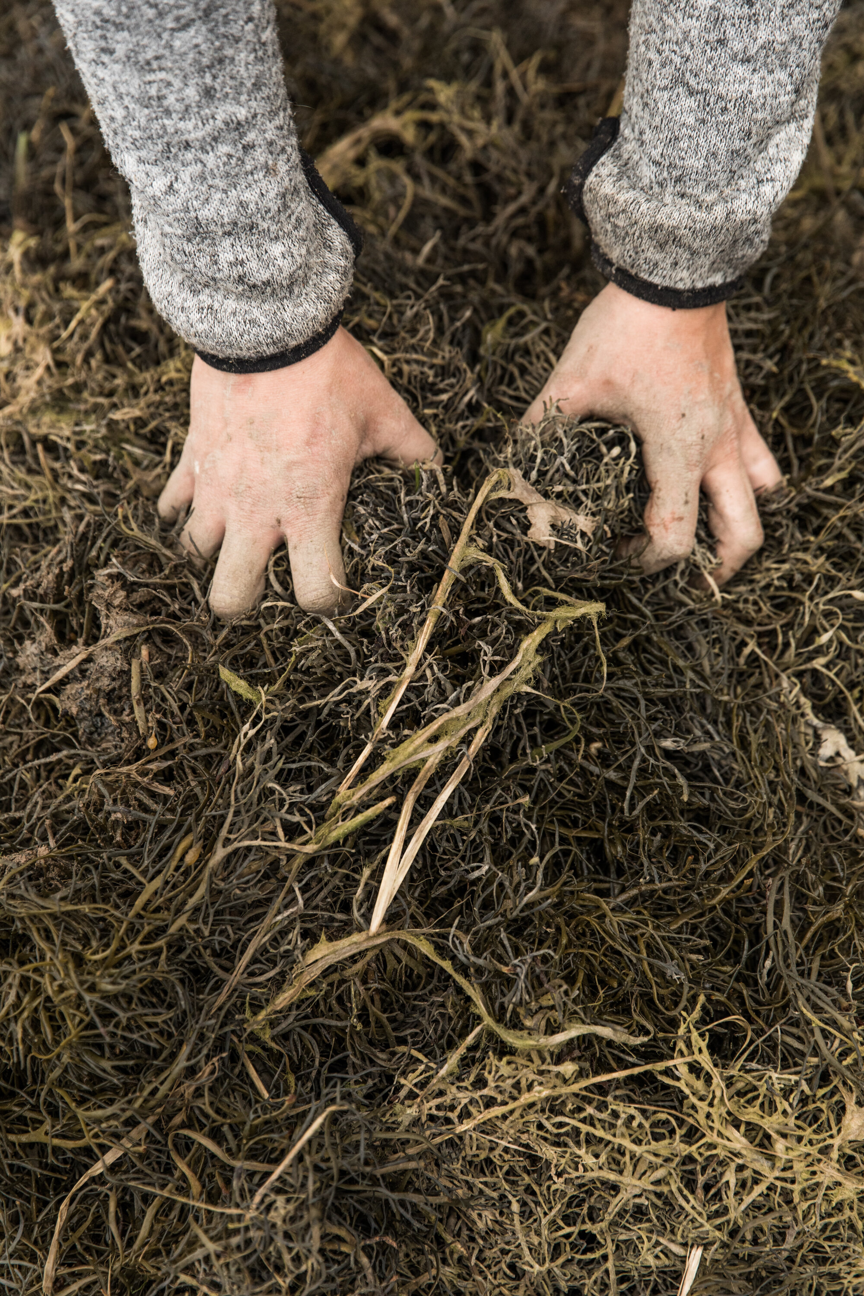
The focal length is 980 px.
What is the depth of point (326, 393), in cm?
52.6
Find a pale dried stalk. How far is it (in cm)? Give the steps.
Position in the image: (473, 718)
Opposite edges: (370, 928), (563, 607)
Apparent size = √((563 - 370)² + (928 - 607)²) = 375 px
Actual size ≈ 19.0 cm
Distance = focal length · actual size / apparent size = 980 · 19.0 / 375 = 49.7 cm
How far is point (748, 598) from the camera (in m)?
0.61
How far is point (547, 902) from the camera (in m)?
0.51
